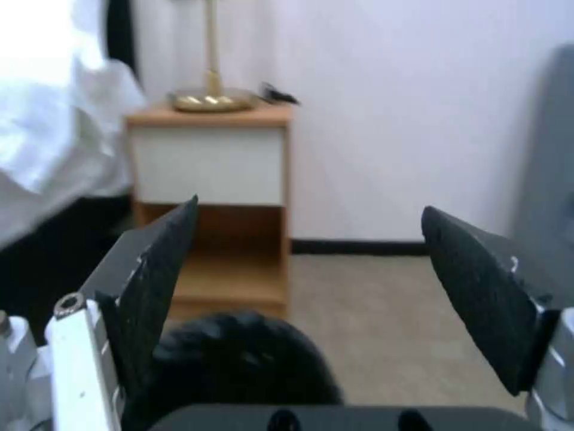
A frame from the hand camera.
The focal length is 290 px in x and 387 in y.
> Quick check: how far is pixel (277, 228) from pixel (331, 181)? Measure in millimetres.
About 235 millimetres.
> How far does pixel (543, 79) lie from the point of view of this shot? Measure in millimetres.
About 938 millimetres.
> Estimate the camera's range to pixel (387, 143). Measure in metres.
About 1.017 metres.
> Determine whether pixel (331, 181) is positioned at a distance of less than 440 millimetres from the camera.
No.
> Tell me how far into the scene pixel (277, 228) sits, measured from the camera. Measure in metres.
About 1.067 metres.
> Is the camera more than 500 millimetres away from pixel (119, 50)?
Yes.
